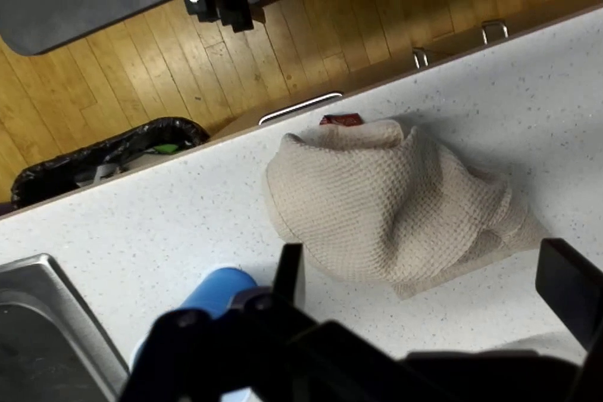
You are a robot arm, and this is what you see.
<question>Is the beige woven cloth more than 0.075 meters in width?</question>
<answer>Yes.</answer>
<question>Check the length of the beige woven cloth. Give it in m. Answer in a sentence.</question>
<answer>I make the beige woven cloth about 0.211 meters.</answer>
